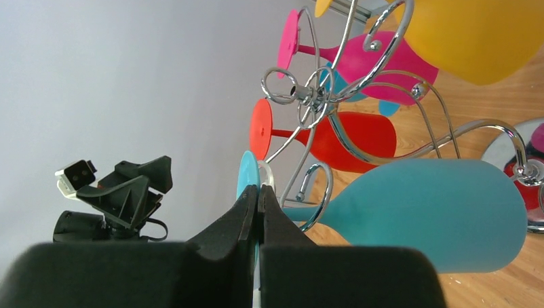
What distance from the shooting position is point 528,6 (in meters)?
0.220

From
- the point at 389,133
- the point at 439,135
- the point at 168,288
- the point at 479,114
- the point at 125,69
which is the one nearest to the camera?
the point at 168,288

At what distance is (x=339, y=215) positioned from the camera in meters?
0.145

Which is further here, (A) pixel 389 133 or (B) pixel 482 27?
(A) pixel 389 133

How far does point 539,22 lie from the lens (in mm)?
224

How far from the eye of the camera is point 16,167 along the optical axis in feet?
2.431

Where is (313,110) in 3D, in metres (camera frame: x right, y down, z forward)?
(0.035, -0.037, 0.247)

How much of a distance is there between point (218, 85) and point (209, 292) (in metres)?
0.821

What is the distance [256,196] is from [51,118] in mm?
837

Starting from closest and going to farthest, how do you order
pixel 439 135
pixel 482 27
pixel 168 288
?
pixel 168 288 → pixel 482 27 → pixel 439 135

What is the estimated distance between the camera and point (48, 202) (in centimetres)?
77.9

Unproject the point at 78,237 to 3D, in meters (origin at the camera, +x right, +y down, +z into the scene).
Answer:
(-0.310, 0.134, 0.464)

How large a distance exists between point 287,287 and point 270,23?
88.1cm

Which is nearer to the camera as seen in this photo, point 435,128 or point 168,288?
point 168,288

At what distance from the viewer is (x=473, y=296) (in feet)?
1.282

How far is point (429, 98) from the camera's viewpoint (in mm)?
548

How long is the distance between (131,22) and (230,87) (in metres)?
0.297

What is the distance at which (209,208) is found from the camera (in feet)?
2.948

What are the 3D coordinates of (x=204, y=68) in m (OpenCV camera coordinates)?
(-0.186, -0.238, 0.804)

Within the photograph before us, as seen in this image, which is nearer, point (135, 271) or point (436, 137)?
point (135, 271)

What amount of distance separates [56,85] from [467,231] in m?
0.887

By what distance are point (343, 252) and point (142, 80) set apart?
843 mm

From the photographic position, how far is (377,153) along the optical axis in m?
0.360
